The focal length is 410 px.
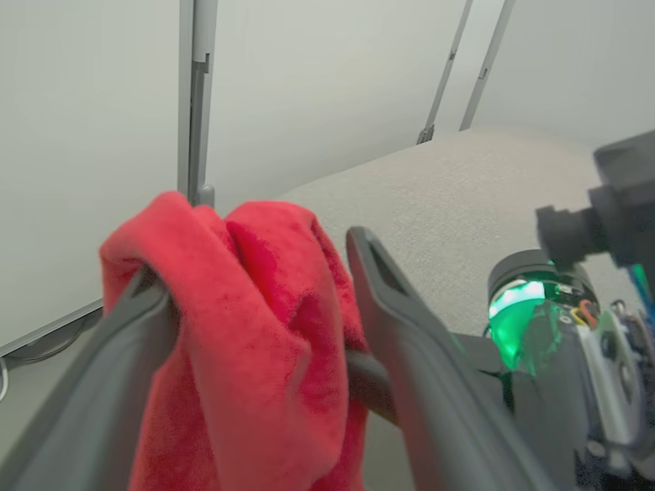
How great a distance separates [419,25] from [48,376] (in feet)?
4.02

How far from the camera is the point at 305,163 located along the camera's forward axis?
41.20 inches

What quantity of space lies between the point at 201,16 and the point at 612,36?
3.608 ft

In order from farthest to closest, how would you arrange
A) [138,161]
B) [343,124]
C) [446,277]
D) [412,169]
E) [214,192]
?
[343,124], [214,192], [412,169], [138,161], [446,277]

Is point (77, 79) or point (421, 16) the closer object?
point (77, 79)

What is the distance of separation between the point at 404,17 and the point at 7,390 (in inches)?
47.31

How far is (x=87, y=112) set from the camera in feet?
1.75

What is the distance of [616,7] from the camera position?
3.536 feet

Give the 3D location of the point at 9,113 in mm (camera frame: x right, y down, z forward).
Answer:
(-395, -164, 452)

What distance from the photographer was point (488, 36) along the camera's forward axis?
51.63 inches

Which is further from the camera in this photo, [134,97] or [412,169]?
[412,169]

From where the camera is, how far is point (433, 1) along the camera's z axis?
114.1 cm

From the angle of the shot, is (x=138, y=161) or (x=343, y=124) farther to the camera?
(x=343, y=124)

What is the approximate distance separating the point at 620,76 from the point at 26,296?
146.8cm

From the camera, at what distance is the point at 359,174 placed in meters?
0.70

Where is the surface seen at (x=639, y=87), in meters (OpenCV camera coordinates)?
(0.821, -0.416, 1.114)

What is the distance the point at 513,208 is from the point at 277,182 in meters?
0.54

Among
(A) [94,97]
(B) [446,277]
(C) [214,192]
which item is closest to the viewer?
(B) [446,277]

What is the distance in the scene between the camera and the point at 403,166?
75.5 cm

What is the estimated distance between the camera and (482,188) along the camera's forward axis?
694 mm

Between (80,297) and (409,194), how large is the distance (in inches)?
22.79

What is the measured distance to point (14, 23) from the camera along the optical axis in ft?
1.35

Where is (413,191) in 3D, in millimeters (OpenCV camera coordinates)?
(131, -85, 651)
